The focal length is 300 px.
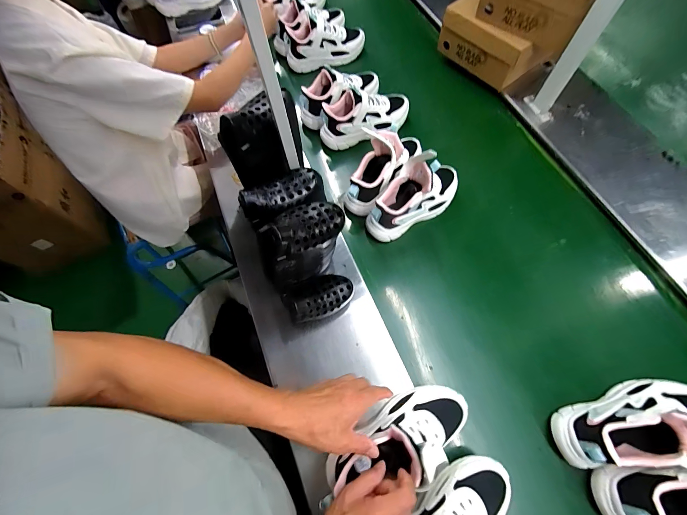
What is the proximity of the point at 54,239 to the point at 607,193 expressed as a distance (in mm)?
1968

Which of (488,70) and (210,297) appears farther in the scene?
(210,297)

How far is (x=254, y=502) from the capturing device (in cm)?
31.3

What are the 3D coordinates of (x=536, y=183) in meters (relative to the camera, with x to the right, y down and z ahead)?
(0.459, -0.175, 0.721)

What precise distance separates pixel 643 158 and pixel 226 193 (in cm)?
105.9

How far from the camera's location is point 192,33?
970 mm

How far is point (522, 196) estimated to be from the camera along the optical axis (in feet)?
2.332

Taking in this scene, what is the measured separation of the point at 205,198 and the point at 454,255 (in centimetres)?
71.2

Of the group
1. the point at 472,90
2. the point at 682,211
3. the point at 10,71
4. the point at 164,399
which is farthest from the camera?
the point at 472,90

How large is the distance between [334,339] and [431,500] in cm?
28.5

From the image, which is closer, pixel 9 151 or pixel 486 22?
pixel 486 22

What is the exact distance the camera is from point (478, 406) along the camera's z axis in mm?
570

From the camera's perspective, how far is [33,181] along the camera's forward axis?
1.246 m

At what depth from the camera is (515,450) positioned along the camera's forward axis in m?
0.532

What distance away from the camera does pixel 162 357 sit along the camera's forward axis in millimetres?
327

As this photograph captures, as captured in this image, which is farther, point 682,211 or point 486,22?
point 486,22

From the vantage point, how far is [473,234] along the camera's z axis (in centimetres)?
69.7

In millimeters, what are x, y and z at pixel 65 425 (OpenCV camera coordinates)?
(-194, 117, 212)

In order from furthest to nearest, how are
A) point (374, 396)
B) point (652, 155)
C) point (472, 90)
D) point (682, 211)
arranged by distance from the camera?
1. point (472, 90)
2. point (652, 155)
3. point (682, 211)
4. point (374, 396)

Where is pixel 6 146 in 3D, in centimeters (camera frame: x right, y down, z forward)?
(-134.2, -44.0, 120.7)

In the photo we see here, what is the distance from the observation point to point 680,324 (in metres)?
0.590

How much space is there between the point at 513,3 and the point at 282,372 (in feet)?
3.072

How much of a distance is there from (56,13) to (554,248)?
43.53 inches
